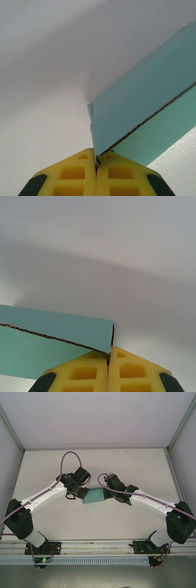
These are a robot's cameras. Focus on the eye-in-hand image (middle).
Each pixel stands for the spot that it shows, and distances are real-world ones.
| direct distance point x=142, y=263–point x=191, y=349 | 12.3 centimeters. |
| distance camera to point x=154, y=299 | 20.4 centimeters. |
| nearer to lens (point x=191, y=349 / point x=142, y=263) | Point x=191, y=349. |
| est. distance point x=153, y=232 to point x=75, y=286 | 13.7 centimeters. |
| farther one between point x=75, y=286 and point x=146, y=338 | Point x=75, y=286. |
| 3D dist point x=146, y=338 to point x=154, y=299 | 5.1 centimeters. |
